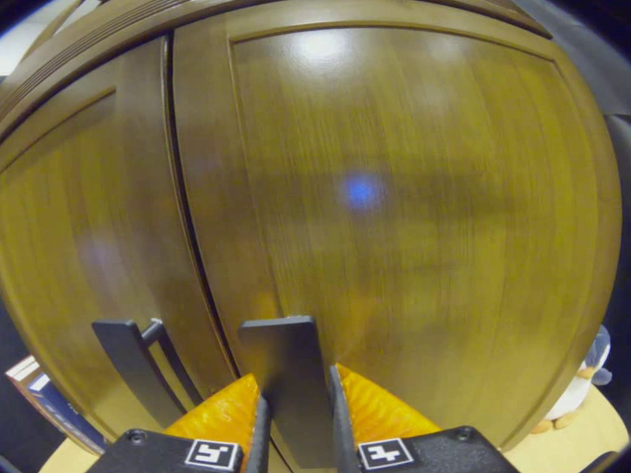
Q: How far is the spot at x=416, y=174 from where the picture was taken (mm)?
A: around 110 mm
Q: How far is the spot at x=272, y=333 from where the picture was taken (mm)?
A: around 103 mm
Q: How far is the spot at x=179, y=86 from where the picture was taken (mm)?
A: around 99 mm
Q: How far is the spot at x=297, y=57 from where the picture was taken (mm)?
A: around 94 mm
